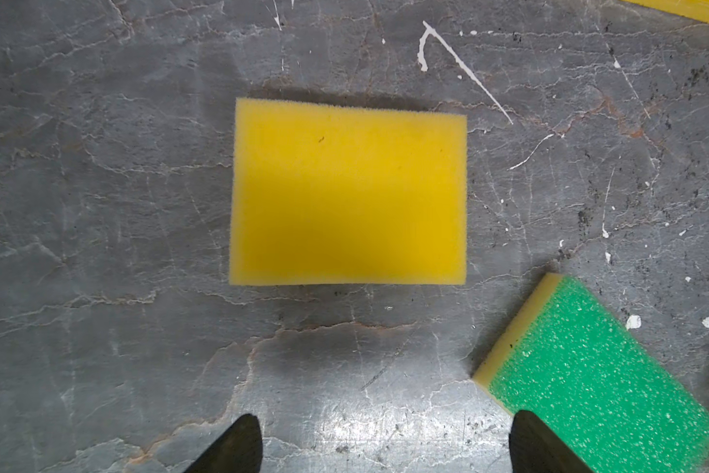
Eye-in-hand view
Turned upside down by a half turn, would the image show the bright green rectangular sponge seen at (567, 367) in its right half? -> no
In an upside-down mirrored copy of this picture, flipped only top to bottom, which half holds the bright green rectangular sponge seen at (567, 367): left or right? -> right
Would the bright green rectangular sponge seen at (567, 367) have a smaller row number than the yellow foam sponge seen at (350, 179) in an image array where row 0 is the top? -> no
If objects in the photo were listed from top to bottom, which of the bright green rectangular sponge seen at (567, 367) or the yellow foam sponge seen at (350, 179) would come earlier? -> the yellow foam sponge
